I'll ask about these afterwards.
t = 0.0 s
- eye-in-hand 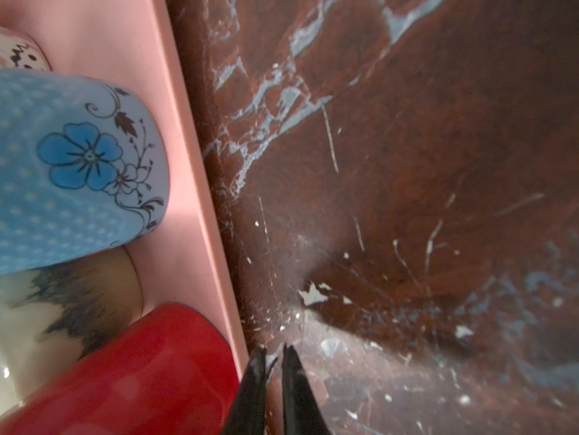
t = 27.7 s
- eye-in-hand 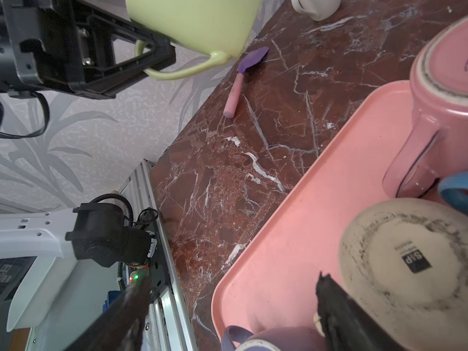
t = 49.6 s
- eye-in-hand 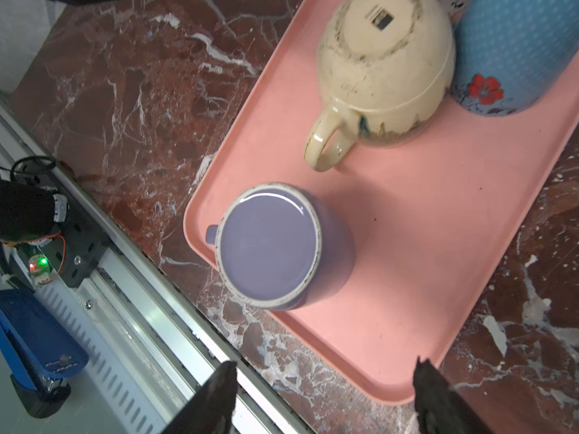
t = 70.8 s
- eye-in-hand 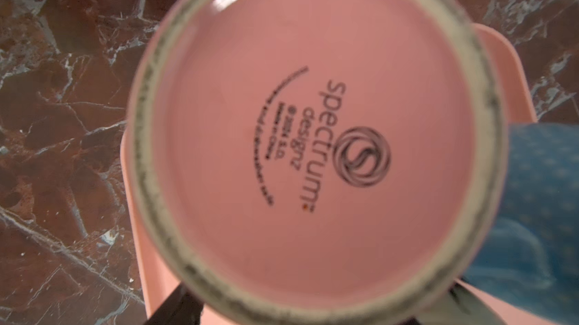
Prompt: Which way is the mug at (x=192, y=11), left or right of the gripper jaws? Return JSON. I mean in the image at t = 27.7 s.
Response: {"result": "left"}

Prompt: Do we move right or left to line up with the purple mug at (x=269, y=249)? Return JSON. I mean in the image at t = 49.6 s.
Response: {"result": "left"}

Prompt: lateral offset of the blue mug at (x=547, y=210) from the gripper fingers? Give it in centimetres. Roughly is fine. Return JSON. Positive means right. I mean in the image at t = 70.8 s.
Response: {"right_cm": 8}

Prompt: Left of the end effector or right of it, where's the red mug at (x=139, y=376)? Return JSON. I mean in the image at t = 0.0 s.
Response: {"result": "left"}

